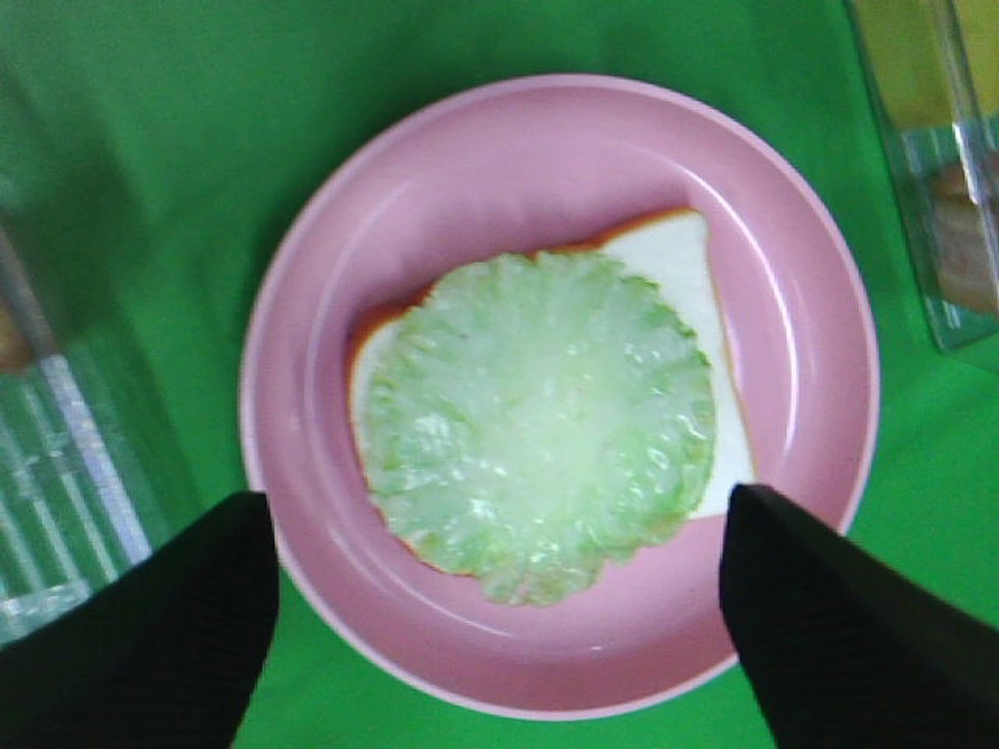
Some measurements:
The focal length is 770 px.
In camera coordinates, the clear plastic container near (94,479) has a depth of 24.9cm.
